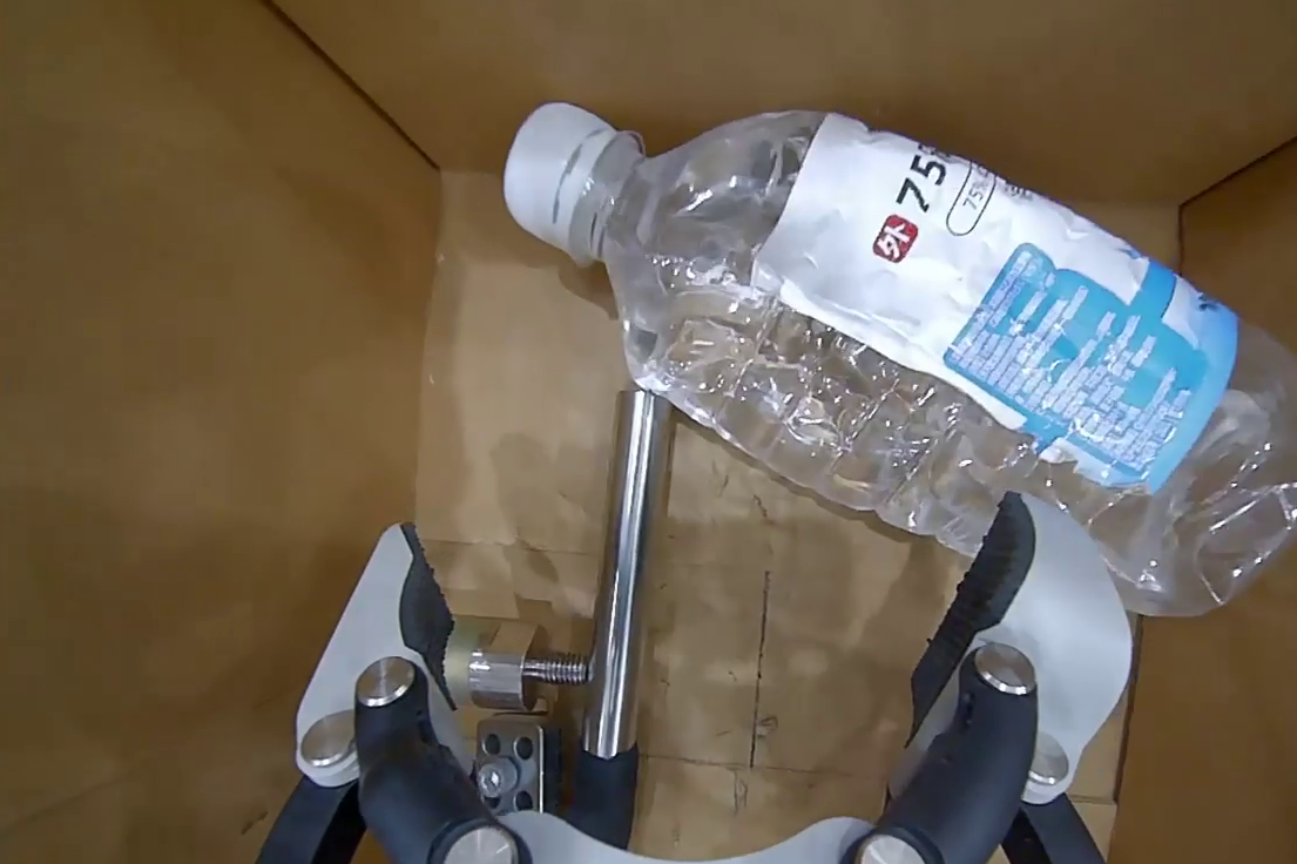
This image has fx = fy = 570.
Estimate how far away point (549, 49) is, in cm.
12.1
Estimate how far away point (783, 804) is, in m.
0.170
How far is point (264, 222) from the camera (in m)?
0.122
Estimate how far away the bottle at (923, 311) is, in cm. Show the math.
Actual size ~ 8.1 cm
Opposite edges: (831, 501), (992, 172)
Size in the image = sqrt((992 - 831)**2 + (501 - 172)**2) = 366 px
Distance = focal length * actual size / size in the image = 570 * 8.1 / 366 = 12.6 cm
